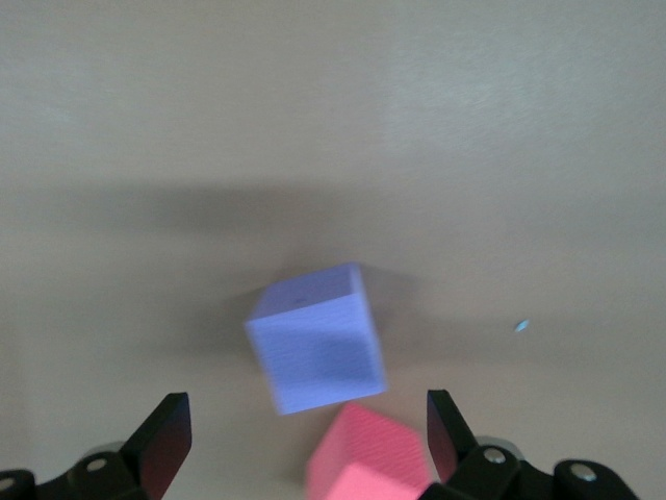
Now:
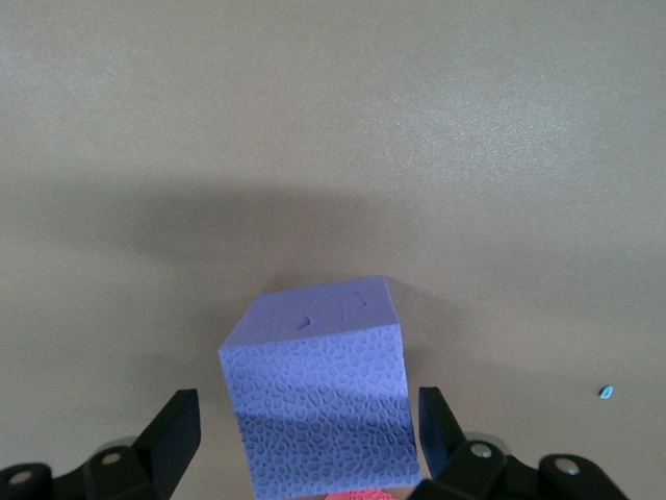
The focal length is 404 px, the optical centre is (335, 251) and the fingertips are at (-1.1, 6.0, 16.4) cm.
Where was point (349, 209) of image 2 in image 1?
[323, 203]
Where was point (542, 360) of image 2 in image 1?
[473, 309]
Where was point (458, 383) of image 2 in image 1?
[413, 333]
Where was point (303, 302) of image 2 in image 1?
[299, 286]
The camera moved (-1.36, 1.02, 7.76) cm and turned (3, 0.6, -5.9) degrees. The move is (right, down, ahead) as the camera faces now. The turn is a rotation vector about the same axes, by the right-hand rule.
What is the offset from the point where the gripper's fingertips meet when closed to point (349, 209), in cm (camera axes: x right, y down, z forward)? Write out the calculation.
Match in image 1: (323, 203)
Lens distortion: small
Corrected for the turn = (323, 203) rotated by (-3, -0.6, 5.9) degrees = (323, 223)
Disparity in x = 323 − 349 = -26 px
Pixels from centre = 323 − 335 = -12 px
Depth = (focal length × move right − pixels from centre × move ahead) / disparity = (404 × (-1.36) − (-12) × 7.76) / (-26) = (-549.44 − (-93.12)) / (-26) = -456.32 / (-26) = 17.6 cm
Right of the camera = (x − centre x) × depth / focal length = (349 − 335) × 17.6 / 404 = 0.6 cm
Down from the camera = (y − centre y) × depth / focal length = (209 − 251) × 17.6 / 404 = -1.8 cm
From the fingertips = (right, down, depth) − fingertips = (0.6, -1.8, 17.6) − (-1.1, 6.0, 16.4) = (1.7, -7.8, 1.2) cm
Would closing now pinch that exact spot? no
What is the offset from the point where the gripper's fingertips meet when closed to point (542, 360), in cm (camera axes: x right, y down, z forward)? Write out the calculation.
Match in image 1: (473, 309)
Lens distortion: small
Corrected for the turn = (473, 309) rotated by (-3, -0.6, 5.9) degrees = (462, 344)
Disparity in x = 462 − 542 = -80 px
Pixels from centre = 462 − 335 = 127 px
Depth = (focal length × move right − pixels from centre × move ahead) / disparity = (404 × (-1.36) − 127 × 7.76) / (-80) = (-549.44 − 985.52) / (-80) = -1534.96 / (-80) = 19.2 cm
Right of the camera = (x − centre x) × depth / focal length = (542 − 335) × 19.2 / 404 = 9.8 cm
Down from the camera = (y − centre y) × depth / focal length = (360 − 251) × 19.2 / 404 = 5.2 cm
From the fingertips = (right, down, depth) − fingertips = (9.8, 5.2, 19.2) − (-1.1, 6.0, 16.4) = (10.9, -0.8, 2.8) cm
Would closing now pinch that exact spot? no
